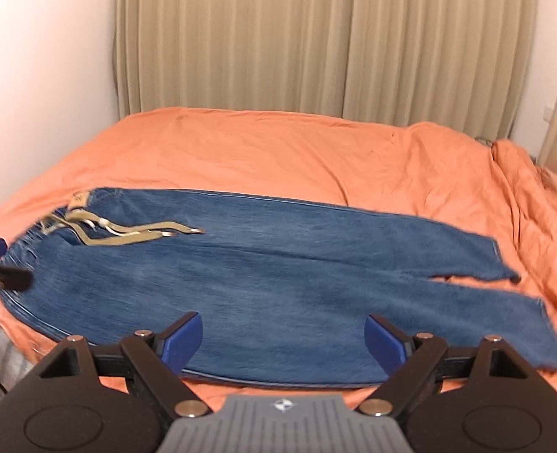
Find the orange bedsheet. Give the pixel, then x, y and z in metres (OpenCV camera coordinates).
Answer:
(289,157), at (0.027, -0.175, 0.786)

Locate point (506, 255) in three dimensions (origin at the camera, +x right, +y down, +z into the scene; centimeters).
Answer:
(46.0, 5.1, 51.2)

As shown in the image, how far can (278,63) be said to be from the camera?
1.496m

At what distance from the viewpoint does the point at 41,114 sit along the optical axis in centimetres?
104.1

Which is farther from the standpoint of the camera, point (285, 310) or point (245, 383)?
point (285, 310)

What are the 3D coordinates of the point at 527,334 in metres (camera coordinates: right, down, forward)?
(0.360, 0.150, 0.329)

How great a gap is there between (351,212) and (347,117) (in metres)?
1.189

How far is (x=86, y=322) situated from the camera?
1.130 feet

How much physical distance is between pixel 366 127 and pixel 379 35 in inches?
30.53

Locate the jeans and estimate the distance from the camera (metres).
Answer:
(289,279), 0.422 metres

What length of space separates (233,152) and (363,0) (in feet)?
4.040

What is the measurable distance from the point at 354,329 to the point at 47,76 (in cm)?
154.4

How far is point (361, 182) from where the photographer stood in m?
0.711

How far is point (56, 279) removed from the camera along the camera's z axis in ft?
1.210

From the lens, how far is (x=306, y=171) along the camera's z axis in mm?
732

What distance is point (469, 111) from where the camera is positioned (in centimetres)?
147.1

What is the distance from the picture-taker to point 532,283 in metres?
0.438

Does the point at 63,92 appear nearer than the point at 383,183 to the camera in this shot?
No

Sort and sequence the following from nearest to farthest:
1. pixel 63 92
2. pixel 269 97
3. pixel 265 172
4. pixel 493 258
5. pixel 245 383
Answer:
1. pixel 245 383
2. pixel 493 258
3. pixel 265 172
4. pixel 63 92
5. pixel 269 97
